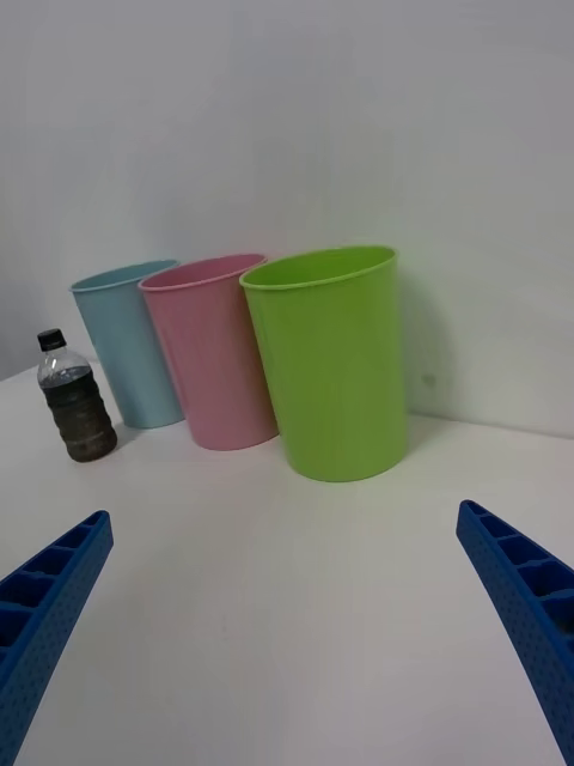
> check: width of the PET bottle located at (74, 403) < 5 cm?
no
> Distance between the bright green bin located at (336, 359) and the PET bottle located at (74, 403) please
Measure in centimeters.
~37.6 cm
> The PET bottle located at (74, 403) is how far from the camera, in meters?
~0.625 m
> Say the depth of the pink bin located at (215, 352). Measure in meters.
~0.546 m
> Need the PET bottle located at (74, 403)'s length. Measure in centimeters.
~18.9 cm
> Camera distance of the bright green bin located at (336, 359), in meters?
~0.447 m
